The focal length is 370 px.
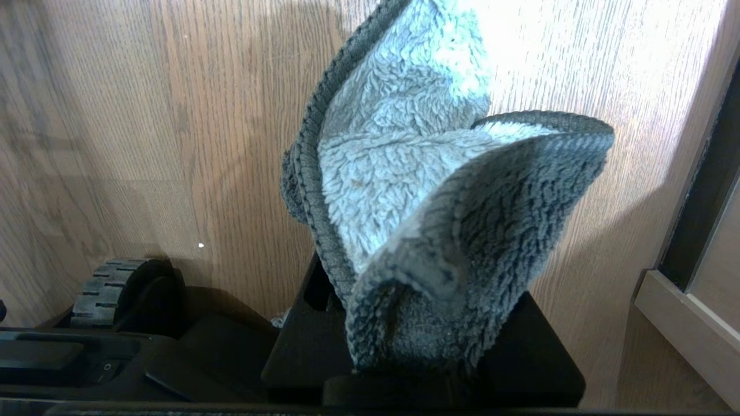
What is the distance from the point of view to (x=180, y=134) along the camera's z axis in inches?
18.85

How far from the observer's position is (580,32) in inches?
17.19

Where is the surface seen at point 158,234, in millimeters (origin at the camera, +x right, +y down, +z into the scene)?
(-307, 33, 540)

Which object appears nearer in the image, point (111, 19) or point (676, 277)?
point (111, 19)

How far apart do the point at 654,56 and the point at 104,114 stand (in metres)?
0.70

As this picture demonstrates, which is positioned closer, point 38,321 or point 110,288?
point 110,288

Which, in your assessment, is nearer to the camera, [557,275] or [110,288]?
[110,288]

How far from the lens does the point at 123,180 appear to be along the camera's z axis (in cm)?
50.9

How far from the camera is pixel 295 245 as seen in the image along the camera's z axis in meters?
0.54

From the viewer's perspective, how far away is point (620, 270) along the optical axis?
0.59m

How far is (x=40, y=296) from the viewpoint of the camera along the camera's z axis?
0.60 metres

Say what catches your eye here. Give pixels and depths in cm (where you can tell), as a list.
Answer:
- floor [173,115]: 47.0 cm
- cloth [428,191]

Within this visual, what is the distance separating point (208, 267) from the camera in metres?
0.56

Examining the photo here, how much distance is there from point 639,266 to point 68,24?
33.83 inches

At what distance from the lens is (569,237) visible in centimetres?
55.5

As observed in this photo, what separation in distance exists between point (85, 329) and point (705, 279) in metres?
0.82

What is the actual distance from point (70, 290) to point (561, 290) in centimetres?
77.9

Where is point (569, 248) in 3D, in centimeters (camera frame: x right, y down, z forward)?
(30.3, 5.6, 56.3)
